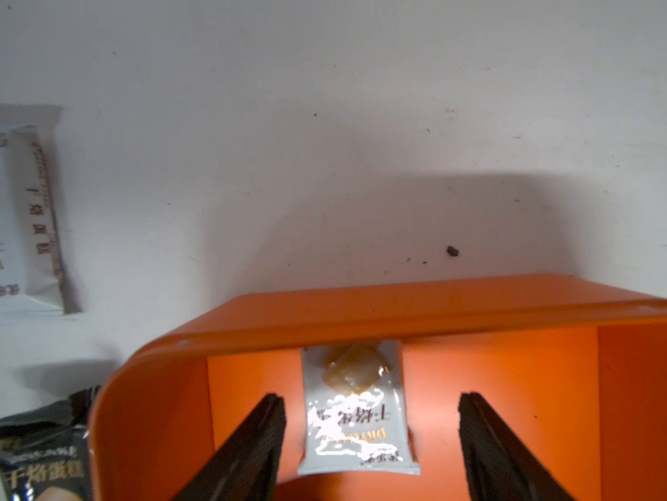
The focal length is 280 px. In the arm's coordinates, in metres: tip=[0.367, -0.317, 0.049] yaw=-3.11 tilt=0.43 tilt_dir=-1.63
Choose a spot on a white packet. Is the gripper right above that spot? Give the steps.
White packet: pixel (357, 430)
Where the gripper would land: (372, 371)
Gap right in the image ≈ -0.006 m
Gap up in the image ≈ -0.026 m
Image right, in the arm's axes = (cos(yaw), sin(yaw)) = (cos(-3.11), sin(-3.11)) = (-1.000, -0.032)
Image up, in the arm's axes = (-sin(yaw), cos(yaw)) = (0.032, -1.000)
Move = gap right × image right + gap up × image up = -0.006 × (-1.000, -0.032) + (-0.026) × (0.032, -1.000) = (0.005, 0.026) m
New position = tip + move = (0.367, -0.317) + (0.005, 0.026) = (0.372, -0.291) m
Length of the move = √(0.005² + 0.026²) = 0.026 m
Lined up (within 0.02 m)? 0.026 ≥ 0.02, so no
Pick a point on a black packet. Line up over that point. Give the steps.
Black packet: pixel (46, 475)
Where the gripper would land: (372, 371)
Gap right in the image ≈ -0.136 m
Gap up in the image ≈ -0.041 m
Image right, in the arm's axes = (cos(yaw), sin(yaw)) = (cos(-3.11), sin(-3.11)) = (-1.000, -0.032)
Image up, in the arm's axes = (-sin(yaw), cos(yaw)) = (0.032, -1.000)
Move = gap right × image right + gap up × image up = -0.136 × (-1.000, -0.032) + (-0.041) × (0.032, -1.000) = (0.135, 0.045) m
New position = tip + move = (0.367, -0.317) + (0.135, 0.045) = (0.502, -0.272) m
Length of the move = √(0.135² + 0.045²) = 0.142 m
Lined up already (within 0.02 m)? 0.142 ≥ 0.02, so no
